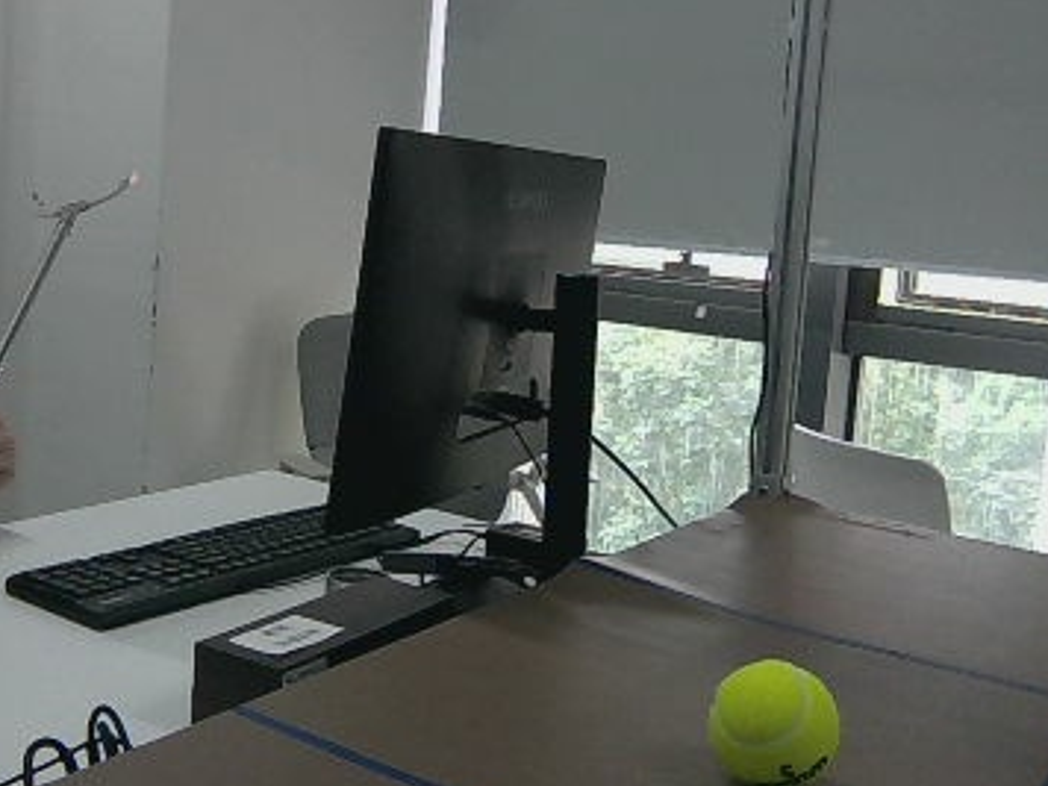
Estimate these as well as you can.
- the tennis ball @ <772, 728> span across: 6.9 centimeters
